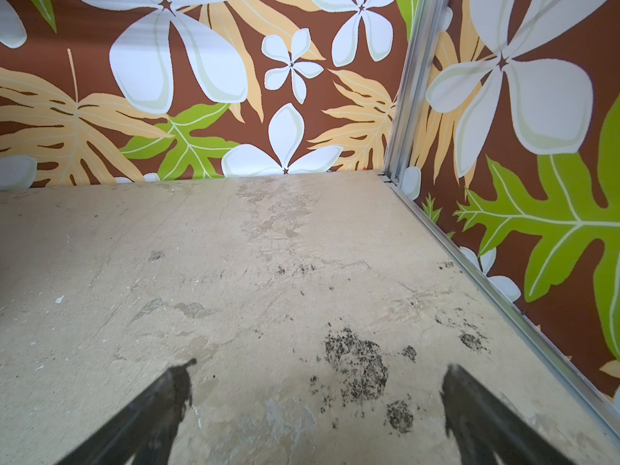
Is it more than 0.58 m from the camera to the point at x=10, y=85?
=> no
depth from camera for the point at x=154, y=248
[m]
=> Maybe 0.306 m.
Looking at this photo, what's the depth of the point at x=331, y=212 in m?
=> It's 0.383 m away.
